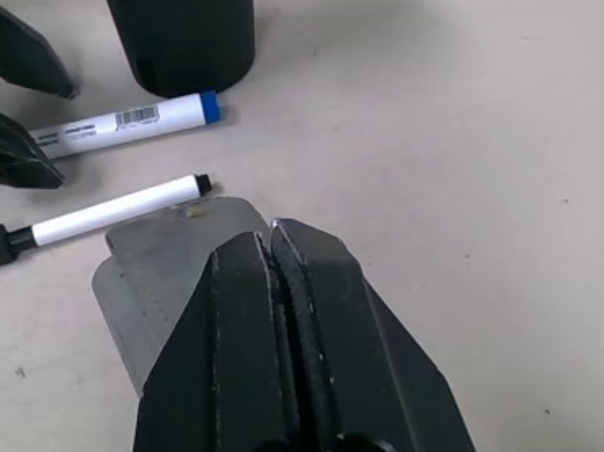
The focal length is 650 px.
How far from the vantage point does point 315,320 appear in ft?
0.232

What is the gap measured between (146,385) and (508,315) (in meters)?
0.164

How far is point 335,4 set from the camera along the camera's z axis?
333 millimetres

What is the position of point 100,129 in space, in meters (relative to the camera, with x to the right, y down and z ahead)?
(-0.087, -0.042, 0.268)

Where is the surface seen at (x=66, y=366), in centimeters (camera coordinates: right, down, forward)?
(-7.8, 4.7, 20.6)

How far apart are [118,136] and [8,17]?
82 millimetres

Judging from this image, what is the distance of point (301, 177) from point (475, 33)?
118 millimetres

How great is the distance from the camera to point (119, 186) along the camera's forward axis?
0.259 meters

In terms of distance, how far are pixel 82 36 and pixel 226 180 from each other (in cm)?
14.1

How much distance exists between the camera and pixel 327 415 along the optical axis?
0.206 feet

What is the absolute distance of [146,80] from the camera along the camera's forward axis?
292mm

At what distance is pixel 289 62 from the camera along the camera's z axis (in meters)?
0.305

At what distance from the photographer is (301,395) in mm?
67

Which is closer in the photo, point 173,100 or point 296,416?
point 296,416

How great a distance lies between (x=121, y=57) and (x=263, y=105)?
8.6 cm

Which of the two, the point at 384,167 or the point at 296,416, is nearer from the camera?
the point at 296,416

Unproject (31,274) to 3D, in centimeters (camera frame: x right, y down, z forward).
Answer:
(-10.1, 1.9, 23.1)

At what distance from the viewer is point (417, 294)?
0.709 feet

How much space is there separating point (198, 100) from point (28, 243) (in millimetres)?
95

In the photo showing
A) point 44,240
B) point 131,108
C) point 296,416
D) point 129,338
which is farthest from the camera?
point 131,108

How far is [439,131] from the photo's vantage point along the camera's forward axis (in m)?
0.267

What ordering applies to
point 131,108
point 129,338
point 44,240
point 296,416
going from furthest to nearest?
point 131,108 → point 44,240 → point 129,338 → point 296,416

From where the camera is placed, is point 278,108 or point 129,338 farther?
point 278,108
